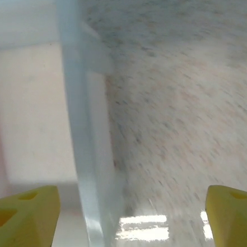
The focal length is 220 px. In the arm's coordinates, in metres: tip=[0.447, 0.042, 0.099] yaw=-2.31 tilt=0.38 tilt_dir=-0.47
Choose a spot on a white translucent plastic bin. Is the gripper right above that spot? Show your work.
White translucent plastic bin: pixel (75, 118)
Where the gripper would land: (143, 147)
Error right in the picture ≈ -0.026 m
Error up in the picture ≈ 0.033 m
Picture right, in the arm's axes = (cos(yaw), sin(yaw)) = (cos(-2.31), sin(-2.31)) = (-0.674, -0.739)
Picture up, in the arm's axes = (-sin(yaw), cos(yaw)) = (0.739, -0.674)
Move = error right × picture right + error up × picture up = -0.026 × (-0.674, -0.739) + 0.033 × (0.739, -0.674) = (0.042, -0.003) m
Goal = tip + move = (0.447, 0.042) + (0.042, -0.003) = (0.489, 0.039) m
Distance to move = √(0.042² + (-0.003)²) = 0.042 m
Lined up (within 0.02 m)? 0.042 ≥ 0.02, so no
